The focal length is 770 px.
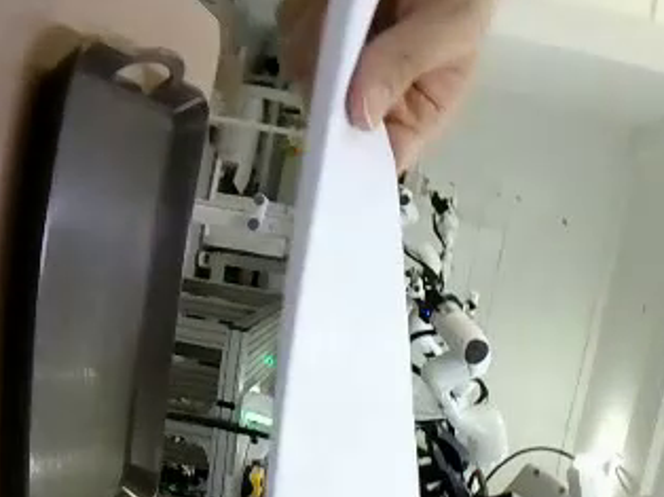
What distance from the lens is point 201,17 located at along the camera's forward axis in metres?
0.69

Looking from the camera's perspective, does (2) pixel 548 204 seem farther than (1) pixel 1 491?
Yes

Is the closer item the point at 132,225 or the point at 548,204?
the point at 132,225

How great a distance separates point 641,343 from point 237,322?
10.189ft

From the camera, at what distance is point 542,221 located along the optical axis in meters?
5.06

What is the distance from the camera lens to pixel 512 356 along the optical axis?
5.22 m

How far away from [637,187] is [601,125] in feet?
1.61

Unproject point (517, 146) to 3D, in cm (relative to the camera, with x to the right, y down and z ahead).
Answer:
(122.1, -69.9, 499.5)

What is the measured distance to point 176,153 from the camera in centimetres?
68.3

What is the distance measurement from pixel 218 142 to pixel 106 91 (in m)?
3.48

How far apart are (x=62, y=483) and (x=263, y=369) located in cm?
179.4

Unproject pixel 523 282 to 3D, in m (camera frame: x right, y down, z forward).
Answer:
(1.313, 0.223, 5.136)

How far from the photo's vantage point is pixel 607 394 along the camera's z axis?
15.878 feet

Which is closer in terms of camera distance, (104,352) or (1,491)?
(1,491)

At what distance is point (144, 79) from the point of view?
577mm

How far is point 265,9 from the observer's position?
4119 millimetres

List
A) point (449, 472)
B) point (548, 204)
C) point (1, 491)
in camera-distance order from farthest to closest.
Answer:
point (548, 204) > point (449, 472) > point (1, 491)

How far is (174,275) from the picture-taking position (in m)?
0.69

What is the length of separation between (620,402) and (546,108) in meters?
2.02

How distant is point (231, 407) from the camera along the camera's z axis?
2.12 meters

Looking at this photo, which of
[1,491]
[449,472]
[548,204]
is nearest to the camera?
[1,491]

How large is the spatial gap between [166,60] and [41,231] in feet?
0.58

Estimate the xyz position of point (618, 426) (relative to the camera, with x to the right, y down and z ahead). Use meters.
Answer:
(1.801, 1.108, 4.475)
